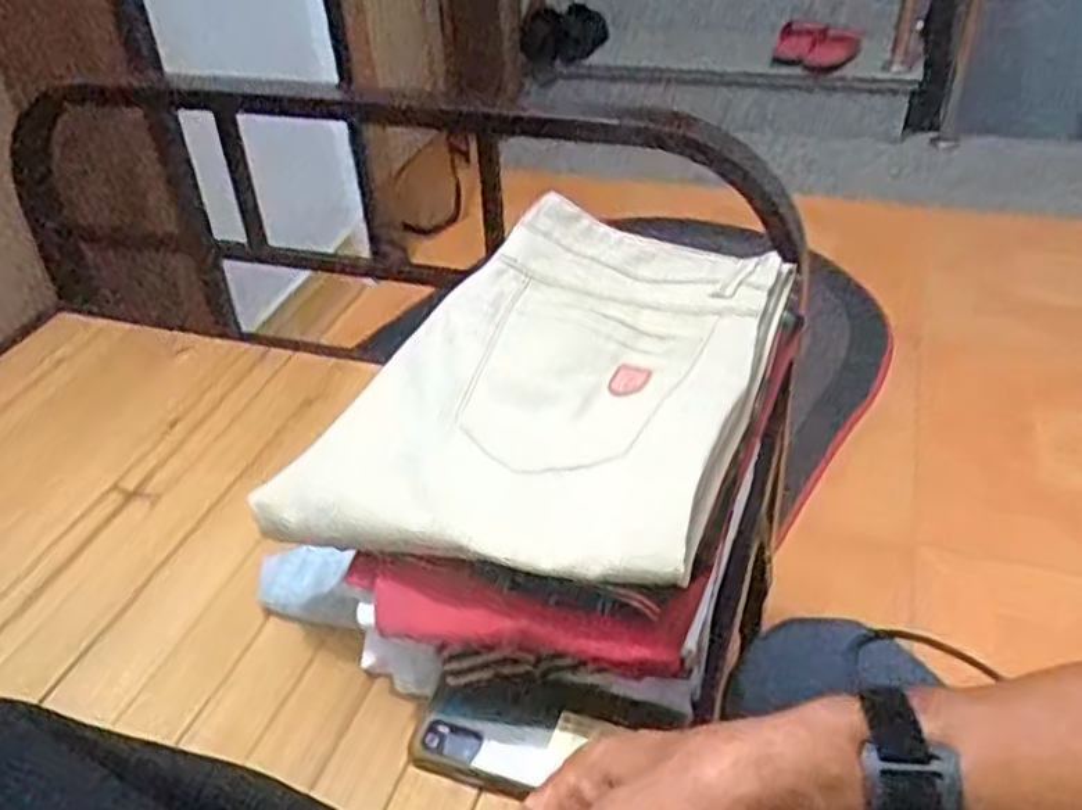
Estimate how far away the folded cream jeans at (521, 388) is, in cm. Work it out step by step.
Opposite edges: (282, 470), (687, 585)
True size ~ 28.2 cm
Apparent size = sqrt((687 - 282)**2 + (585 - 470)**2) = 421 px
Focal length ~ 950 px
Depth = focal length * true size / apparent size = 950 * 28.2 / 421 = 63.6 cm
